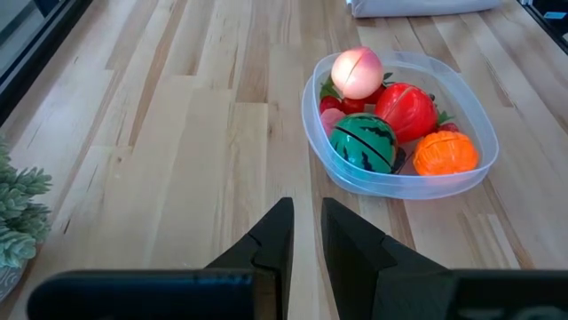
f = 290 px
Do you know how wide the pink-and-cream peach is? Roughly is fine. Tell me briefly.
Looks like 5cm.
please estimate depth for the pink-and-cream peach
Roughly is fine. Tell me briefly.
29cm.
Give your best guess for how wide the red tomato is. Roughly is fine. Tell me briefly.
Probably around 6cm.
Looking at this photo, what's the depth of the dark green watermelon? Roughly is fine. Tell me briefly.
24cm.
